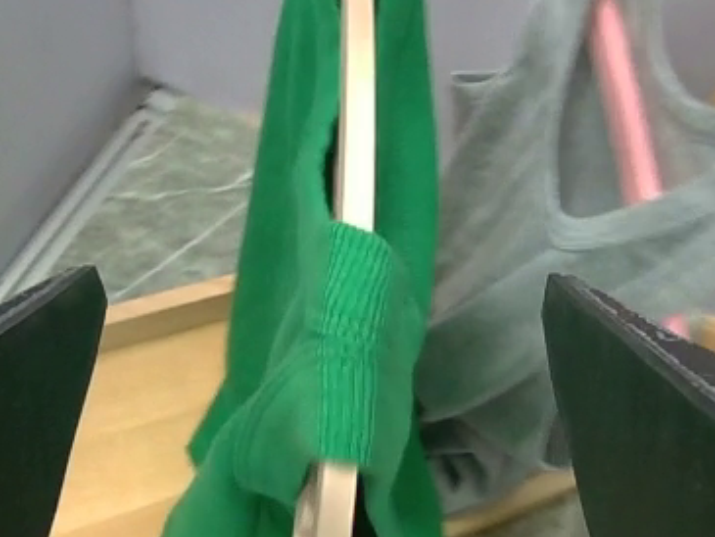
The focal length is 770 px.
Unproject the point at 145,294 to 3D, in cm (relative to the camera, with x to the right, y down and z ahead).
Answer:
(-17.9, 2.2, 65.3)

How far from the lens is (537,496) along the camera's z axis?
1.856 ft

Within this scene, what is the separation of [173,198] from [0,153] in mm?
155

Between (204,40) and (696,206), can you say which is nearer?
(696,206)

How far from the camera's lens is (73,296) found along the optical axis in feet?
0.44

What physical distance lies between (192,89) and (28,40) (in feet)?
0.69

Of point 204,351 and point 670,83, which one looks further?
point 204,351

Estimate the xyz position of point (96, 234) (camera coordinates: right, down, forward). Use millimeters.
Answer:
(-230, -31, 676)

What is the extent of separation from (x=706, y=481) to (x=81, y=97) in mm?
692

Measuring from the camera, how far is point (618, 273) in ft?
0.98

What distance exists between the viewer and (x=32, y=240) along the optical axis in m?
0.69

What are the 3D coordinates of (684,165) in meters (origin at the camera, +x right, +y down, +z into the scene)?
(0.124, -0.039, 0.289)

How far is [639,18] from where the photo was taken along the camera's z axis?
1.068 feet

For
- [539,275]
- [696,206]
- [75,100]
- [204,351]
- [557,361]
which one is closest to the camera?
[557,361]

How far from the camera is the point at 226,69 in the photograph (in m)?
0.73

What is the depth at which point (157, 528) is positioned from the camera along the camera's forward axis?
1.851ft

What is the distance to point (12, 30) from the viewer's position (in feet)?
1.82

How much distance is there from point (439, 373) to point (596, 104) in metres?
0.19

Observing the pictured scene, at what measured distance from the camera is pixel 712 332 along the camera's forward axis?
25.76 inches

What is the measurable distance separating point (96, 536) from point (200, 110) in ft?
1.31

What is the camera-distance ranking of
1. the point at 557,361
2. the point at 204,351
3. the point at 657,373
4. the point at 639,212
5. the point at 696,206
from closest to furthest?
the point at 657,373 → the point at 557,361 → the point at 696,206 → the point at 639,212 → the point at 204,351

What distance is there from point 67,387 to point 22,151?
1.859 ft

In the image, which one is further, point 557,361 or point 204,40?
point 204,40
